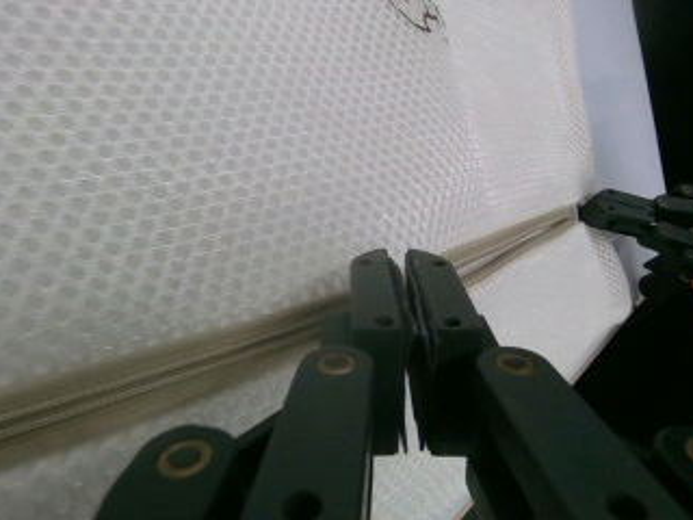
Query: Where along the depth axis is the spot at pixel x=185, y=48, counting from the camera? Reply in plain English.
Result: The scene depth at the spot at pixel x=185, y=48 is 12.8 centimetres.
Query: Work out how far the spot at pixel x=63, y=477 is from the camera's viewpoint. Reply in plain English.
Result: The spot at pixel x=63, y=477 lies at roughly 8.0 centimetres from the camera.
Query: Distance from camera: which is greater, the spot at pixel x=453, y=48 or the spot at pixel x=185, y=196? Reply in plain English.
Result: When the spot at pixel x=453, y=48 and the spot at pixel x=185, y=196 are compared by camera distance, the farther is the spot at pixel x=453, y=48.
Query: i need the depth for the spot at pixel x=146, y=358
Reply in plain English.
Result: The camera sees the spot at pixel x=146, y=358 at a depth of 9.3 centimetres.
